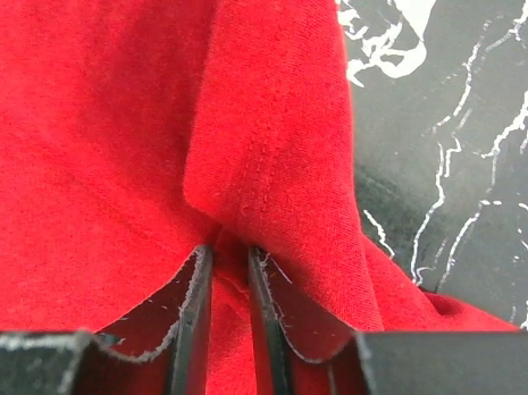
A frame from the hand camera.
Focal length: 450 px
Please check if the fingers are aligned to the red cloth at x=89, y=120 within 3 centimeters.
no
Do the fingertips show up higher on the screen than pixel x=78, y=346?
Yes.
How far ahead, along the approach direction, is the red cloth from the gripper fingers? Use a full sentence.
The forward offset of the red cloth from the gripper's fingertips along the tool axis is 3.2 centimeters.
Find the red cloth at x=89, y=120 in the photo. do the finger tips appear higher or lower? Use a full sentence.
In the photo, the finger tips appear lower than the red cloth at x=89, y=120.
